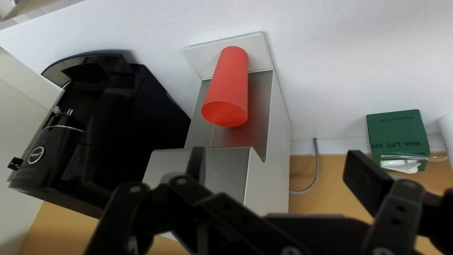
Give the red cup's coordinates in the camera frame, in cm, with axes x forward, y right, z down. [47.4, -0.6, -3.8]
